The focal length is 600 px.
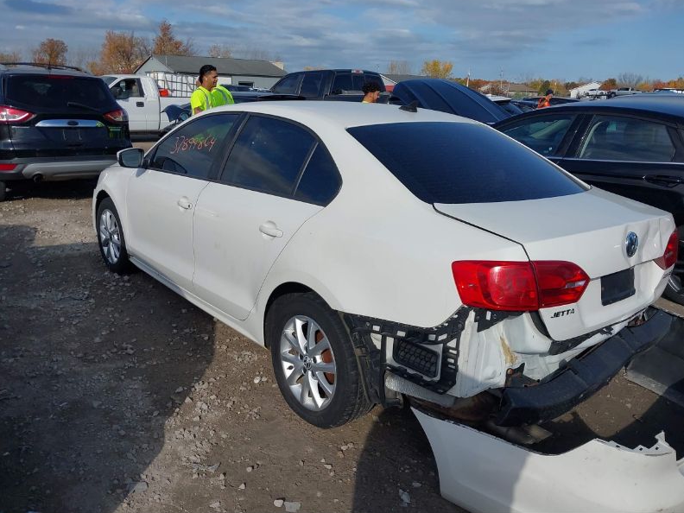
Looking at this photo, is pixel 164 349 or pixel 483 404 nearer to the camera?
pixel 483 404

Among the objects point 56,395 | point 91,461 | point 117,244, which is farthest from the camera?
point 117,244

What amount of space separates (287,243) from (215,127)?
1459 mm

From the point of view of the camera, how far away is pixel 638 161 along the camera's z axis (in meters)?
5.01

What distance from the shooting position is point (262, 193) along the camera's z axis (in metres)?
3.49

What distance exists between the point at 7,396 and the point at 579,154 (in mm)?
4845

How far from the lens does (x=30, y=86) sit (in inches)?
299

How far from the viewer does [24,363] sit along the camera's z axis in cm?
394

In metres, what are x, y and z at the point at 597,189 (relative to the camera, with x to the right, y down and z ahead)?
(1.49, -0.39, 3.54)

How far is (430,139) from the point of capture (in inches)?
133

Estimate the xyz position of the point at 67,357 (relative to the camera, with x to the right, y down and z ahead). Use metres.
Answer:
(-1.84, 0.68, 4.02)

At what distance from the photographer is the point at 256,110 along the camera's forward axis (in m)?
3.89

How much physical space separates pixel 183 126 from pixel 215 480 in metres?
2.75

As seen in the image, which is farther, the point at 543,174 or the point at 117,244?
the point at 117,244

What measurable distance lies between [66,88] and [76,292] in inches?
154

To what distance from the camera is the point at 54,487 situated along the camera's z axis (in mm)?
2800

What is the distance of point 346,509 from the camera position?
275cm

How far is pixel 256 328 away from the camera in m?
3.55

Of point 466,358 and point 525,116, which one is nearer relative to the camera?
point 466,358

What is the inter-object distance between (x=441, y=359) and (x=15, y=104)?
6.98 m

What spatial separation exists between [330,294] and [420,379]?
590mm

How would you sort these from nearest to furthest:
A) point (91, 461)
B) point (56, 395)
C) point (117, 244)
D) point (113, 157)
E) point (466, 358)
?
1. point (466, 358)
2. point (91, 461)
3. point (56, 395)
4. point (117, 244)
5. point (113, 157)

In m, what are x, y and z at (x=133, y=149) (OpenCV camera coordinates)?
(-1.71, -0.87, 4.92)
